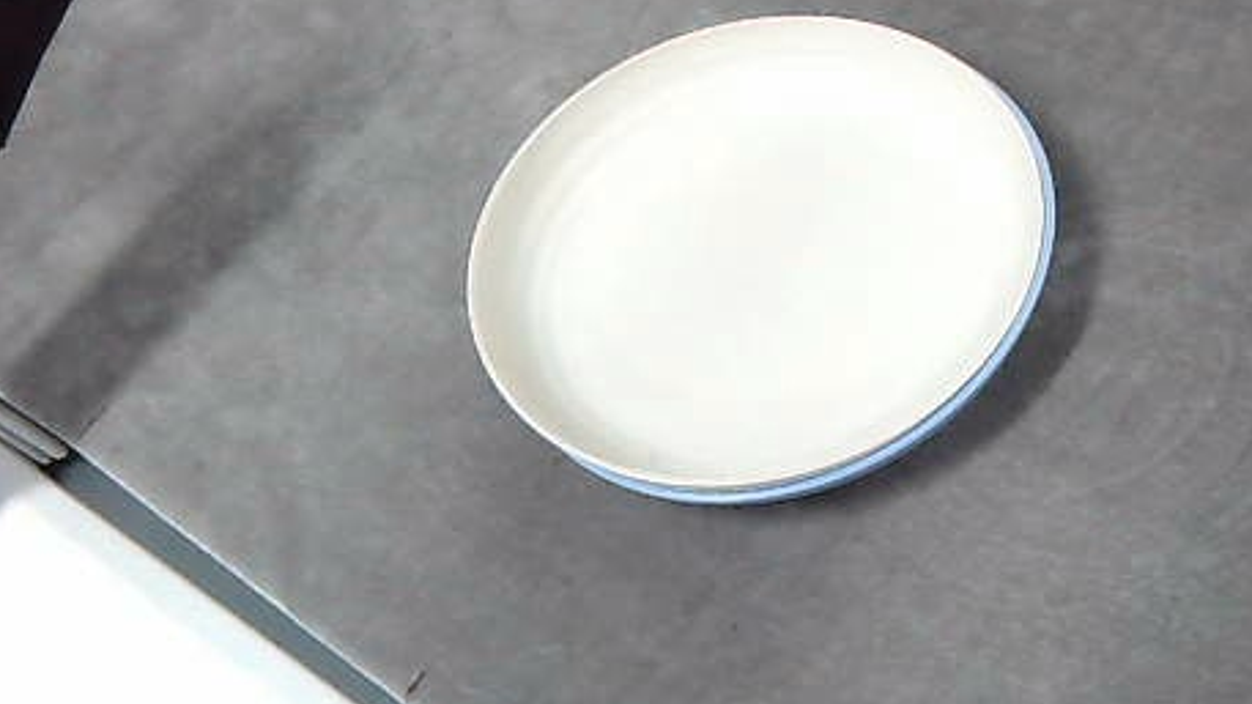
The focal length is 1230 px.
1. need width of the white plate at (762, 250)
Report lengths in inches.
7.8
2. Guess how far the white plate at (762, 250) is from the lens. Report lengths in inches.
17.8
